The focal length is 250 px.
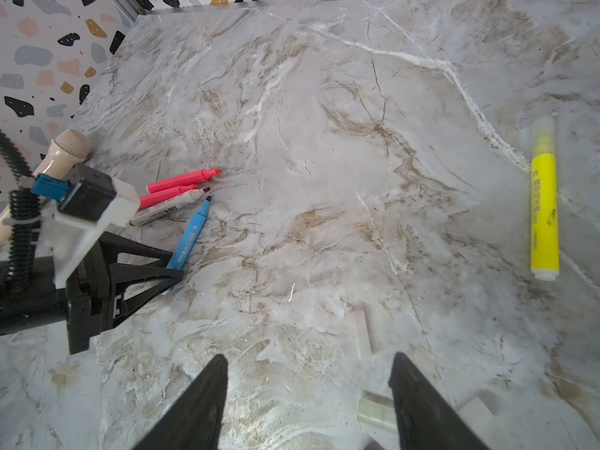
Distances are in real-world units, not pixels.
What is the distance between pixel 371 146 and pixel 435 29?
163 millimetres

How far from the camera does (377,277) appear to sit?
0.23 m

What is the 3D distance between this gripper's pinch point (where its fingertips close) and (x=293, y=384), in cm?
15.9

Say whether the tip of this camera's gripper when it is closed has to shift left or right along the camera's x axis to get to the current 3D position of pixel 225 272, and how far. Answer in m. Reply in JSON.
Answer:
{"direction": "left", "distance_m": 0.090}

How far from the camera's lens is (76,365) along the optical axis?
1.079 ft

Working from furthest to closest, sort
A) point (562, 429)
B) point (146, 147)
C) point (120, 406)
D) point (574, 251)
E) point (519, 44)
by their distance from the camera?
point (146, 147)
point (120, 406)
point (519, 44)
point (574, 251)
point (562, 429)

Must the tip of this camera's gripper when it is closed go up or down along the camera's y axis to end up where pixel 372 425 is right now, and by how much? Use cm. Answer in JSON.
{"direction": "down", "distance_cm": 9.8}

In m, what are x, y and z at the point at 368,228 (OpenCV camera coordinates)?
(0.068, 0.003, 0.250)

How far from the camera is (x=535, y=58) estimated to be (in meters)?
0.24

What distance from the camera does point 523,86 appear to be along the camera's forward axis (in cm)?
23.9

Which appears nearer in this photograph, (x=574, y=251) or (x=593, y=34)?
(x=574, y=251)

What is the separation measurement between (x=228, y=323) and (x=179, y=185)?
0.19 m

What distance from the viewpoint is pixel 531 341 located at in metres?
0.18

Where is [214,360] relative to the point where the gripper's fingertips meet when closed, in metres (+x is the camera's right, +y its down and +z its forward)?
(-0.034, -0.005, -0.005)

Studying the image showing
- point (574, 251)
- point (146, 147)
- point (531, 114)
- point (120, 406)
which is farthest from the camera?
point (146, 147)

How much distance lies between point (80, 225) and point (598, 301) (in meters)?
0.39

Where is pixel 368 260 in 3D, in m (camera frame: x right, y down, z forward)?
(0.066, 0.031, 0.240)

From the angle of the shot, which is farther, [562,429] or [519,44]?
[519,44]

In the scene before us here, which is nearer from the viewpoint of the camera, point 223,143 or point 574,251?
point 574,251

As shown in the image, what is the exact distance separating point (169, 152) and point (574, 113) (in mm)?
485

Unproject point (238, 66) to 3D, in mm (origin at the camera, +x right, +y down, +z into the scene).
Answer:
(-98, -239, 409)

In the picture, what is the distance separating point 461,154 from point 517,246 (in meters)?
0.09

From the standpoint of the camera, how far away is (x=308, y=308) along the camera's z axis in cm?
24.6

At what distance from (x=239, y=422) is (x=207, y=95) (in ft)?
1.36

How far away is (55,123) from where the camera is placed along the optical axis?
1.922ft

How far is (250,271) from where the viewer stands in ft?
0.93

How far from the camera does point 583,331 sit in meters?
0.17
